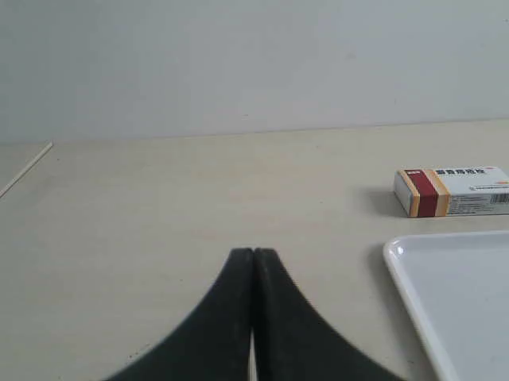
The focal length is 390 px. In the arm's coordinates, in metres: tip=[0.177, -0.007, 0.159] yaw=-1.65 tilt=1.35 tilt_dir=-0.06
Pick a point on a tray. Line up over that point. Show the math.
Tray: at (413, 294)
Going straight down, the gripper lands: below the picture
Error right in the picture ≈ 0.127 m
Error up in the picture ≈ 0.153 m
Picture right, in the arm's axes = (cos(yaw), sin(yaw)) = (cos(-1.65), sin(-1.65)) = (-0.079, -0.997)
Picture up, in the arm's axes = (-sin(yaw), cos(yaw)) = (0.997, -0.079)
Move = error right · picture right + error up · picture up = 0.127 · (-0.079, -0.997) + 0.153 · (0.997, -0.079) = (0.143, -0.139) m
New position = tip + move = (0.177, -0.007) + (0.143, -0.139) = (0.320, -0.146) m
Distance to move = √(0.143² + (-0.139)²) = 0.199 m
Lined up already (within 0.02 m)? 0.199 ≥ 0.02, so no
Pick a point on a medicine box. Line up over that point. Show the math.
Medicine box: at (453, 191)
Going straight down, the gripper lands: below the picture
Error right in the picture ≈ 0.207 m
Error up in the picture ≈ 0.272 m
Picture right, in the arm's axes = (cos(yaw), sin(yaw)) = (cos(-1.65), sin(-1.65)) = (-0.079, -0.997)
Picture up, in the arm's axes = (-sin(yaw), cos(yaw)) = (0.997, -0.079)
Move = error right · picture right + error up · picture up = 0.207 · (-0.079, -0.997) + 0.272 · (0.997, -0.079) = (0.255, -0.228) m
New position = tip + move = (0.177, -0.007) + (0.255, -0.228) = (0.432, -0.235) m
Distance to move = √(0.255² + (-0.228)²) = 0.342 m
Lined up already (within 0.02 m)? 0.342 ≥ 0.02, so no
